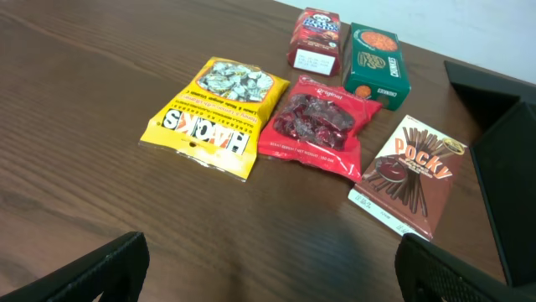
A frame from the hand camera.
To place the red snack packet at pixel x=307, y=135 at the teal biscuit box at pixel x=374, y=74, would a person move it down or up in the picture?
=> Up
From the camera's view, to reach the yellow packet at pixel x=207, y=125, which way must the teal biscuit box at pixel x=374, y=74 travel horizontally?
=> Left
Is the width of the yellow packet at pixel x=207, y=125 small enough for fingers that open to 0.2 m? Write 1 for yes and 0 for no.
=> 1
In the picture, does the path from the yellow packet at pixel x=207, y=125 to the teal biscuit box at pixel x=374, y=74 go down or up?
=> Up
With the yellow packet at pixel x=207, y=125 as the reference, is the red snack packet at pixel x=307, y=135 to its left or right in the image?
=> Right
